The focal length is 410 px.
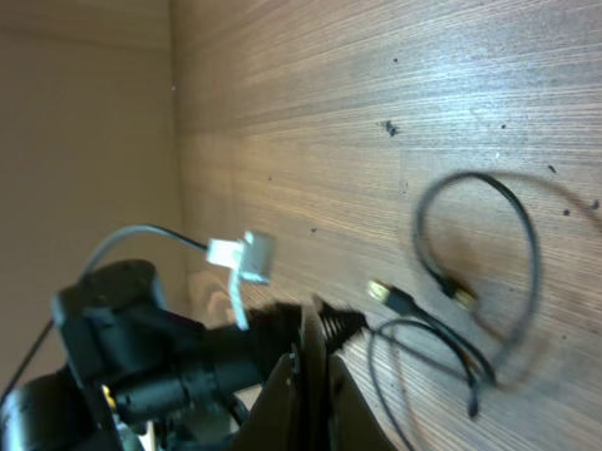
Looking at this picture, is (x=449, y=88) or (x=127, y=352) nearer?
(x=127, y=352)

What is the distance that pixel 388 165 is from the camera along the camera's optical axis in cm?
40.9

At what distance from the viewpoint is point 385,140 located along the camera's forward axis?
40.8 cm

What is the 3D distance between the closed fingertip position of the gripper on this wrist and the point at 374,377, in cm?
40.8

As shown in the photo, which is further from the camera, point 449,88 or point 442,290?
point 442,290

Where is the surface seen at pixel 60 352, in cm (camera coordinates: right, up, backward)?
(-48.1, -25.6, -82.7)

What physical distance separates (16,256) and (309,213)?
58.9 cm

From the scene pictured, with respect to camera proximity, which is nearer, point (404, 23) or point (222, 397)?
point (222, 397)

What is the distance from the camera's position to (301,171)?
53.0 centimetres

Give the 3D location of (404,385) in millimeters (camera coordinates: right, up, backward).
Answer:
(112, -171, -432)

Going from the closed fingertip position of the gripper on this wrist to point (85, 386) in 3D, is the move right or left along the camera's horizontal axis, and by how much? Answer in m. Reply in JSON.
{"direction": "left", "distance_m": 0.146}

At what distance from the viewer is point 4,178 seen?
2.388ft

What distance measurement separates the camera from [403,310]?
0.418m

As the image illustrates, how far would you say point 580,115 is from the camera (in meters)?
0.264

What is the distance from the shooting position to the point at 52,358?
819 millimetres

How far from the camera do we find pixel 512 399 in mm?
332

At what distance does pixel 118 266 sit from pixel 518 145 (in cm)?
31.0

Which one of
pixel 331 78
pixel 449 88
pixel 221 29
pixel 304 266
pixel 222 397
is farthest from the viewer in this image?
pixel 221 29

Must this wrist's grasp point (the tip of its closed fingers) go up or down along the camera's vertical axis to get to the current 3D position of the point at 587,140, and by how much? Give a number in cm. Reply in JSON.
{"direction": "up", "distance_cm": 9.1}

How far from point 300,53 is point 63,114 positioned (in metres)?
0.505

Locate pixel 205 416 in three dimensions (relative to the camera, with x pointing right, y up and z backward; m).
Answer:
(-0.075, -0.151, -0.322)

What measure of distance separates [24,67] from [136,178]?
10.38 inches

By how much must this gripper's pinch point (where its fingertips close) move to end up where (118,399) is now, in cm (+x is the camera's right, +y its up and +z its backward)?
(-13.1, -8.7, -19.3)

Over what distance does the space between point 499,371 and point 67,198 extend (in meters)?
0.781

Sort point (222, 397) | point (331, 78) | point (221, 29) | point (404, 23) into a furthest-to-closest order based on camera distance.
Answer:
point (221, 29) > point (331, 78) > point (404, 23) > point (222, 397)

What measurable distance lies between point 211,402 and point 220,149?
1.619 feet

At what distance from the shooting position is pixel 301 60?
0.499 metres
